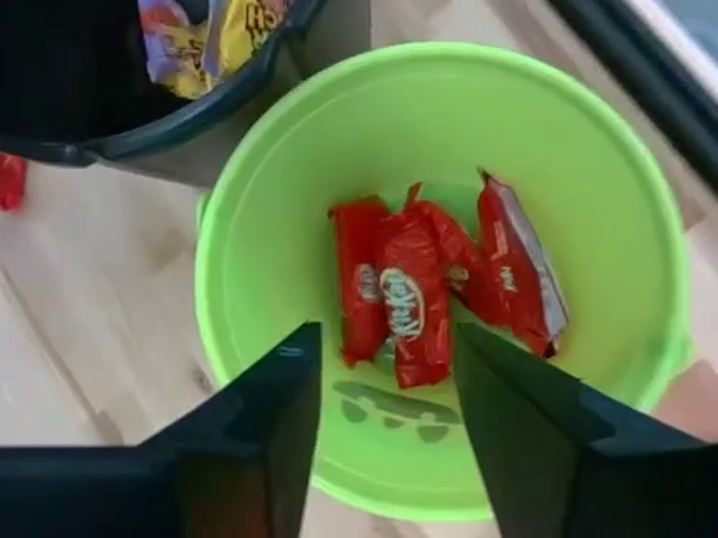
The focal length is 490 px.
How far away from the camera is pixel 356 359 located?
9.61 inches

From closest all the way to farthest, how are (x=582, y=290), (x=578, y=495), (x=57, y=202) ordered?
(x=578, y=495)
(x=582, y=290)
(x=57, y=202)

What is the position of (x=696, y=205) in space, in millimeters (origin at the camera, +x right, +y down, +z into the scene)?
(168, -32, 242)

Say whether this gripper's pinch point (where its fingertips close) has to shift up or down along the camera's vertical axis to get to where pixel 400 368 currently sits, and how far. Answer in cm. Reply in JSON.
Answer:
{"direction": "down", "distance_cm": 3.0}

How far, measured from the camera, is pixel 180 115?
0.141 m

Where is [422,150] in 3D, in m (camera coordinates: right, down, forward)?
(0.028, -0.053, 0.219)

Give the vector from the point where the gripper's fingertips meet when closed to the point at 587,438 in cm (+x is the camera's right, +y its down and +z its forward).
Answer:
(1.9, 0.3, -4.9)

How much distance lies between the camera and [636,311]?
15.2 centimetres

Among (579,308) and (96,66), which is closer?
(579,308)

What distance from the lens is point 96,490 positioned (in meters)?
0.034

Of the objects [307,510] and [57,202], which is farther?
[57,202]

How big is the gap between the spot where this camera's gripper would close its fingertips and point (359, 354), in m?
0.138

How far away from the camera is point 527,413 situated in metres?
0.072

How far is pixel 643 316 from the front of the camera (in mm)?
148

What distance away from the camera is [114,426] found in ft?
0.936

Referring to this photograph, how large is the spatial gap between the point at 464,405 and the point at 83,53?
0.260 meters

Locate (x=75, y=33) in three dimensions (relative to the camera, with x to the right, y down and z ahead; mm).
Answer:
(-143, -119, 242)

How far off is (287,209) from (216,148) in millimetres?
42

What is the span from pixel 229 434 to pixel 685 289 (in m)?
0.133

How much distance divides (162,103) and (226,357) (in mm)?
180

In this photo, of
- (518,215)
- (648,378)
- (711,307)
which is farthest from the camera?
(711,307)

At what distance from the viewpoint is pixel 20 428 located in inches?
11.60

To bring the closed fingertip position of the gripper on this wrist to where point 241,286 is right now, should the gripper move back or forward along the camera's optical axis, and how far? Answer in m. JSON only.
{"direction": "forward", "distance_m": 0.066}

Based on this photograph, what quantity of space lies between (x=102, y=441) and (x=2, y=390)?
0.247 ft

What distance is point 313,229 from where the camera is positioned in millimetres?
231

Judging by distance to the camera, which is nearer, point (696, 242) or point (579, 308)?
point (579, 308)
